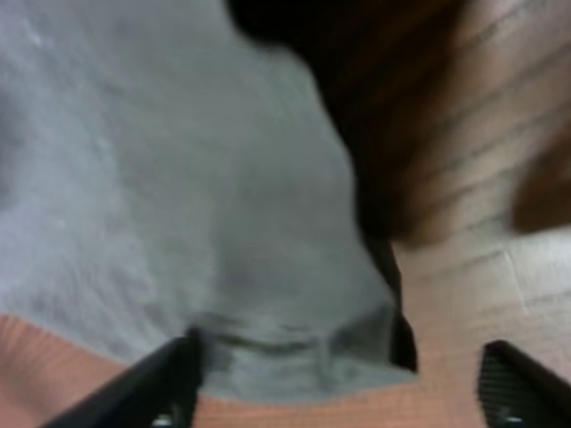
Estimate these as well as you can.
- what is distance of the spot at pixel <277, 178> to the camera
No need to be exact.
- 13 centimetres
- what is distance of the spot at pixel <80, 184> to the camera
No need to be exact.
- 17 centimetres
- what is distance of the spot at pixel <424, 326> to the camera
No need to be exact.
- 14 centimetres
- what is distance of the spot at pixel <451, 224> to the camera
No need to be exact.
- 11 centimetres
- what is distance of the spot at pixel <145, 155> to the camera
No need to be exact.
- 14 centimetres
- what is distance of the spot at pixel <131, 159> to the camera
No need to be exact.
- 15 centimetres
